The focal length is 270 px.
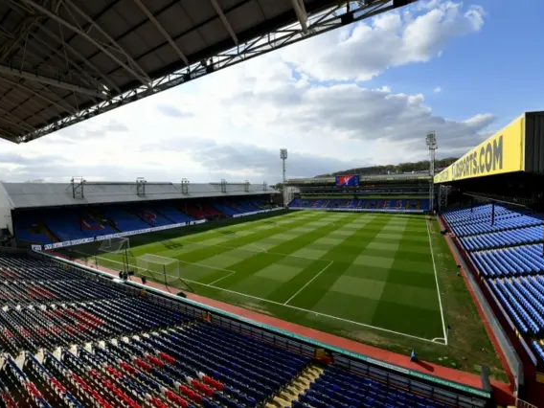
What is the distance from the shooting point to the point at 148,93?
1656cm

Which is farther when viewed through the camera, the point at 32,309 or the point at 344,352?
the point at 32,309

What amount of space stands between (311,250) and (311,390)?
2002 cm

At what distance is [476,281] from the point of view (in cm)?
1687

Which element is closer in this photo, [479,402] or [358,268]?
[479,402]

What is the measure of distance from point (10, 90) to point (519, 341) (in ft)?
104

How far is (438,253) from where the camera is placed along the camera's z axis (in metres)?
25.2

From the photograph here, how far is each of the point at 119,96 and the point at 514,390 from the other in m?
23.8

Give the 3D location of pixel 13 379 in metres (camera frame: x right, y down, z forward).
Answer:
(-7.55, 5.16, 8.22)

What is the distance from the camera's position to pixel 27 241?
30.8m

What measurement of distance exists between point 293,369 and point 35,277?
62.0 feet

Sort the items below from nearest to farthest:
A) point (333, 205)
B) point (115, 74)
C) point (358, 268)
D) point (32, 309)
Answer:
point (32, 309)
point (115, 74)
point (358, 268)
point (333, 205)

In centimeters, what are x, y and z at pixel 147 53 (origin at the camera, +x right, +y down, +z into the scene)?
(-642, -776, 1428)

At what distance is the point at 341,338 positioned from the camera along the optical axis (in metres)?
12.7

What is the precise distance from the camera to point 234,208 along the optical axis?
206ft

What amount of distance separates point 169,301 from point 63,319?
4528mm

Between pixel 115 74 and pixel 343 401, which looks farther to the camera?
pixel 115 74

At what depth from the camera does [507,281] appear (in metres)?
14.9

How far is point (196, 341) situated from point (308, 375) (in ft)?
15.2

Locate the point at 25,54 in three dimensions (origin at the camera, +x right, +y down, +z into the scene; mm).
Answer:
(-12016, -7307, 13699)

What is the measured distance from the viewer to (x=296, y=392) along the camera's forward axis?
839 centimetres

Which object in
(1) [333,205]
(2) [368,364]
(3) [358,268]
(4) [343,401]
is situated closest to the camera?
(4) [343,401]

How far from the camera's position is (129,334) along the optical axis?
11.6m
